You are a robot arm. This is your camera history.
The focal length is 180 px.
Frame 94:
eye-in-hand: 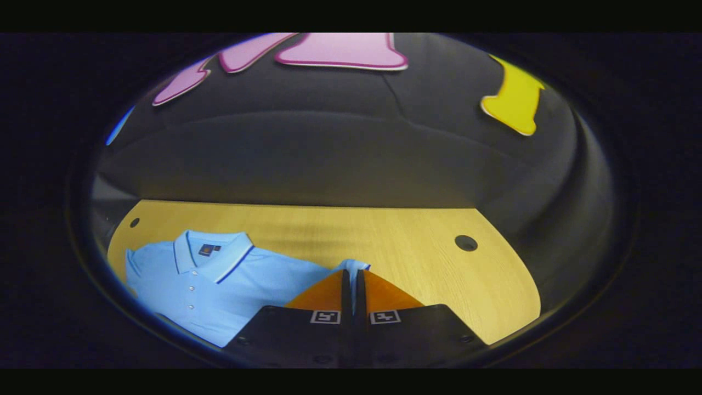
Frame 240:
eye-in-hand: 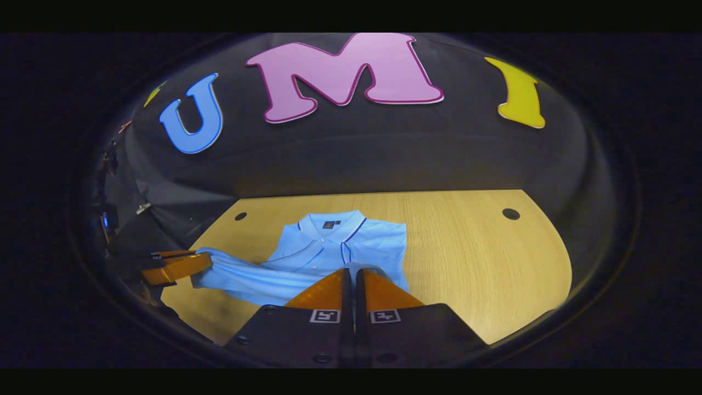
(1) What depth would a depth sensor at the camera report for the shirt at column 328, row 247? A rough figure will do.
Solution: About 0.37m
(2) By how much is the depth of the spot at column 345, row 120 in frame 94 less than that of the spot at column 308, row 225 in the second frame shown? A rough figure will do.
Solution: 0.23m
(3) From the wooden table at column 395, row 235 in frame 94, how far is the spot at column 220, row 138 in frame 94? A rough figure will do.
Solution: About 0.36m
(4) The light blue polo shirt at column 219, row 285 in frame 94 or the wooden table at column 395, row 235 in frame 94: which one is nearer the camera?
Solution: The light blue polo shirt
